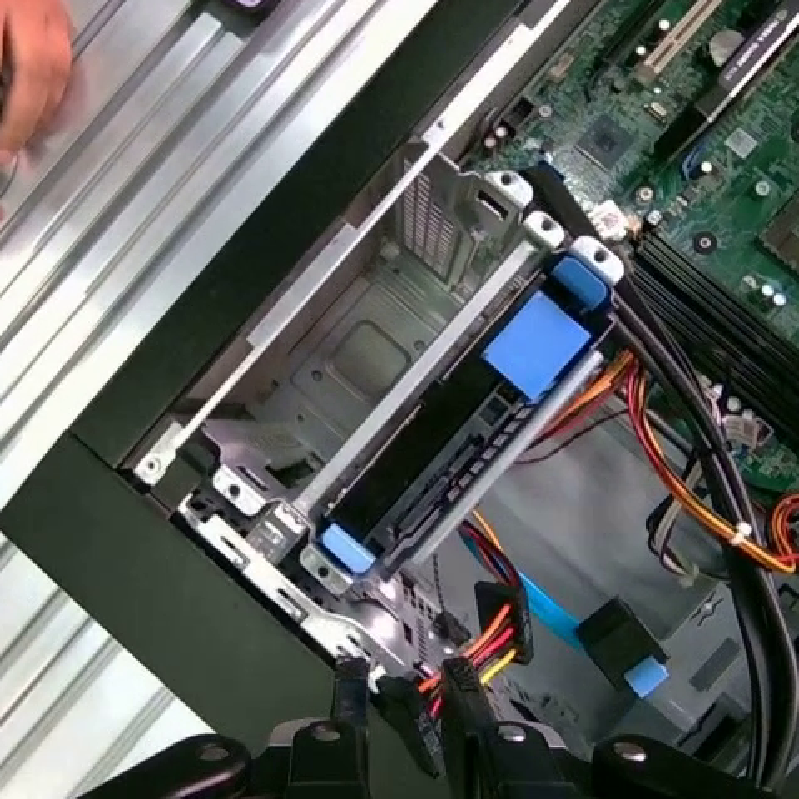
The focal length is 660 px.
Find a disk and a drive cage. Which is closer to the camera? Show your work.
Disk: at (458, 436), depth: about 20.0 cm
Drive cage: at (335, 357), depth: about 35.2 cm
Depths: 20.0 < 35.2
Closer to the camera: disk
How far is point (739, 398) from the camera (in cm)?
32.2
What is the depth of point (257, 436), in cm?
26.0
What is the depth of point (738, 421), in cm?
31.2
